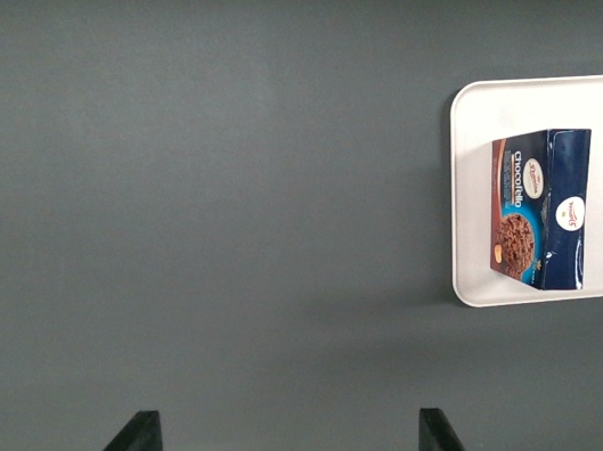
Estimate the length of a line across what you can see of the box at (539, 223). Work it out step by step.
True size: about 13.4 cm
Edge pixels: (537, 288), (542, 131)
Apparent size = sqrt((542 - 537)^2 + (288 - 131)^2) = 157 px
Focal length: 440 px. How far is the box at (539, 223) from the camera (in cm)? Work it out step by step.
Distance = focal length * true size / apparent size = 440 * 13.4 / 157 = 37.6 cm
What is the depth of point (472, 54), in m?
0.448
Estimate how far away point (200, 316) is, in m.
0.494
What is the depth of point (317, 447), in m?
0.540
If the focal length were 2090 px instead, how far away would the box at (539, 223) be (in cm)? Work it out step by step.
Distance = focal length * true size / apparent size = 2090 * 13.4 / 157 = 178.4 cm
